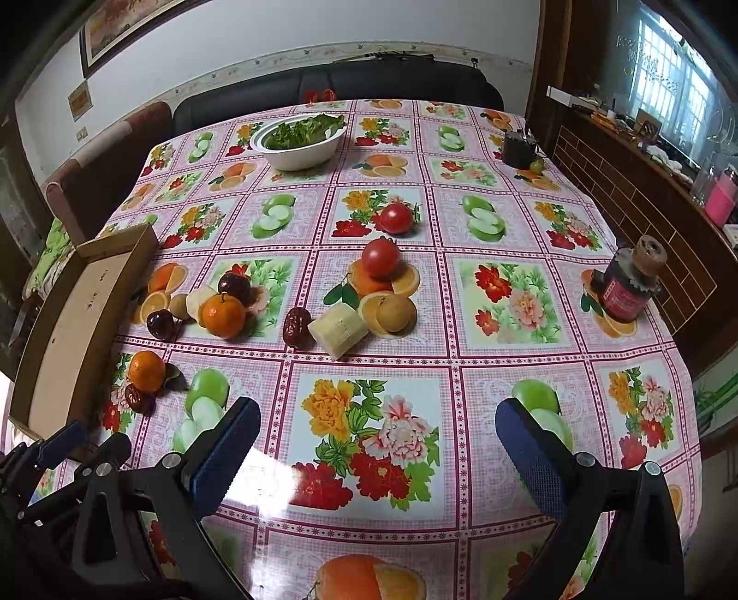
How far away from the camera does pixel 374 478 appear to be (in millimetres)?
153

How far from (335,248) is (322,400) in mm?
155

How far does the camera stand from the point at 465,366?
0.199 meters

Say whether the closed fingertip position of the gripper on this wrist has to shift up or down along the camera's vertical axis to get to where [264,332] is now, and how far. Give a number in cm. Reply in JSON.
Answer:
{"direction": "up", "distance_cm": 2.4}

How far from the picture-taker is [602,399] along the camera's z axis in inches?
6.75

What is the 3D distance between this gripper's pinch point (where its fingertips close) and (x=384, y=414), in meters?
0.057

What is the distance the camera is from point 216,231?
11.81 inches

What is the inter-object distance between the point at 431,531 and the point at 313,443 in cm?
9.3

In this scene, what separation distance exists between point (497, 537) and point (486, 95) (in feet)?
5.593

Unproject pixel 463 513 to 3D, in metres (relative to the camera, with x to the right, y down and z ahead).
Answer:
(0.052, 0.119, 0.136)

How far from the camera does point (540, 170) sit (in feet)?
1.231

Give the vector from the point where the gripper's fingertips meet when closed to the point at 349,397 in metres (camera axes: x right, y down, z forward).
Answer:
(-0.019, 0.017, 0.058)

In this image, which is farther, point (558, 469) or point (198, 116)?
point (198, 116)

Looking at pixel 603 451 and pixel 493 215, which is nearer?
pixel 603 451

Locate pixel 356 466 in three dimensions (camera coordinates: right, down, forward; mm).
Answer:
(-12, 92, 158)

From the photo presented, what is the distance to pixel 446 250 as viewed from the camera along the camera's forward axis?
0.886ft

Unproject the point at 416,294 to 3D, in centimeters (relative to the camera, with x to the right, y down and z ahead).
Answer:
(3.4, -2.0, 24.0)

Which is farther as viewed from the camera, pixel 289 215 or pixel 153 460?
pixel 289 215

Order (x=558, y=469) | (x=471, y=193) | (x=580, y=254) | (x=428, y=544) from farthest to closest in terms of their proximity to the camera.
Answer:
(x=471, y=193) > (x=580, y=254) > (x=428, y=544) > (x=558, y=469)

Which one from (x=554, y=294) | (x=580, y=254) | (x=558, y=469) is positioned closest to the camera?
(x=558, y=469)

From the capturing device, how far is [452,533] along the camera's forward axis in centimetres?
12.9

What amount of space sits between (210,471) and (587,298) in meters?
0.322

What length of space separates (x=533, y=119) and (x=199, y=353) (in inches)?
70.23

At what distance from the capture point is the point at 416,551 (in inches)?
4.88

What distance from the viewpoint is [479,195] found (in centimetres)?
32.8

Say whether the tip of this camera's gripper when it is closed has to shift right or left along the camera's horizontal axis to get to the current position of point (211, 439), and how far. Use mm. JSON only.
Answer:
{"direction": "left", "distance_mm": 55}

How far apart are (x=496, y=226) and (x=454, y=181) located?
0.338 feet
